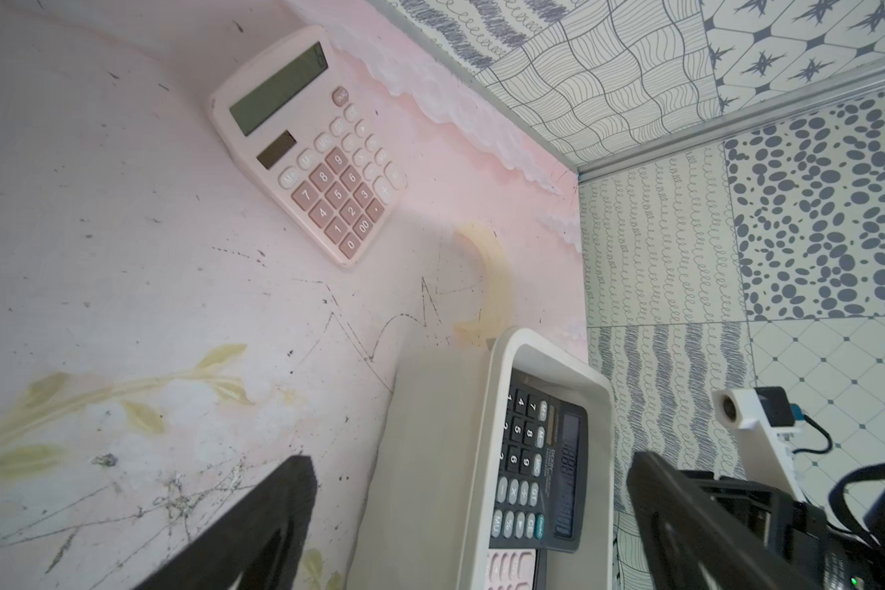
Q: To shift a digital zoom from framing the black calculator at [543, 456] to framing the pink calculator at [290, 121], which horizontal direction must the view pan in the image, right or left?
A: left
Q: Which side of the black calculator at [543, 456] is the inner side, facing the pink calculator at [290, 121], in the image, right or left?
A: left
